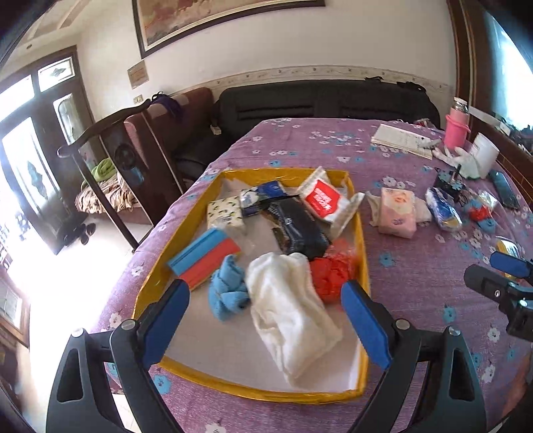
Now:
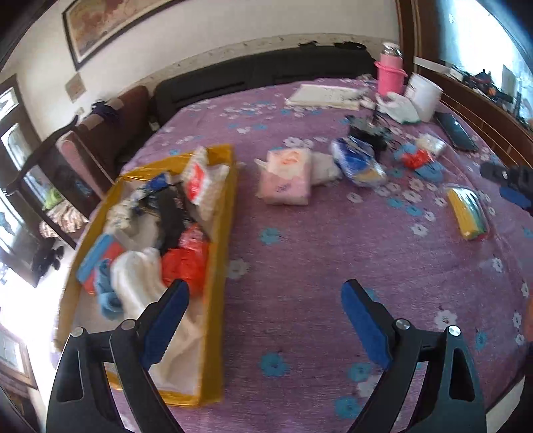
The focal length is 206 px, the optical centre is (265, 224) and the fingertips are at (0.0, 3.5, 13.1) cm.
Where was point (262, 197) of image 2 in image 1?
[377, 226]
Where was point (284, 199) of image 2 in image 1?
[398, 231]
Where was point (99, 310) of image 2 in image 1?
[210, 308]
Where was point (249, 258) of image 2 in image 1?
[372, 275]
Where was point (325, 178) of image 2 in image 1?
[422, 219]
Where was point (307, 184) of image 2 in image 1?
[415, 221]
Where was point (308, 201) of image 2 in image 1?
[411, 236]
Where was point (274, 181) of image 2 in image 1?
[390, 214]
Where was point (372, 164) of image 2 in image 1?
[454, 214]
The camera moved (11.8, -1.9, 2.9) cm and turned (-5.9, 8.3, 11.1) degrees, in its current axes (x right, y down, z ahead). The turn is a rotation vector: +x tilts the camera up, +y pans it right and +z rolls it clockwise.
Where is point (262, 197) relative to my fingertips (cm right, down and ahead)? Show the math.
Match in image 1: (377, 226)
Lens distortion: too large to triangulate
Depth by eye ≈ 23.9 cm
Right of the camera = (x − centre x) × depth / focal length = (262 − 265) × 23.9 / 206 = -0.3 cm
Down from the camera = (y − centre y) × depth / focal length = (197 − 224) × 23.9 / 206 = -3.1 cm
Offset = (right, down, depth) − fingertips = (-0.3, -3.1, 23.9) − (0.0, 3.5, 13.1) = (-0.3, -6.6, 10.8) cm
Between the fingers? no
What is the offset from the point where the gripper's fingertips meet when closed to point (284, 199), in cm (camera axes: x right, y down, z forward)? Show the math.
Match in image 1: (398, 231)
Lens distortion: too large to triangulate
Depth by eye ≈ 23.0 cm
Right of the camera = (x − centre x) × depth / focal length = (284 − 265) × 23.0 / 206 = 2.1 cm
Down from the camera = (y − centre y) × depth / focal length = (199 − 224) × 23.0 / 206 = -2.8 cm
Offset = (right, down, depth) − fingertips = (2.1, -2.8, 23.0) − (0.0, 3.5, 13.1) = (2.1, -6.3, 9.9) cm
Between the fingers? no
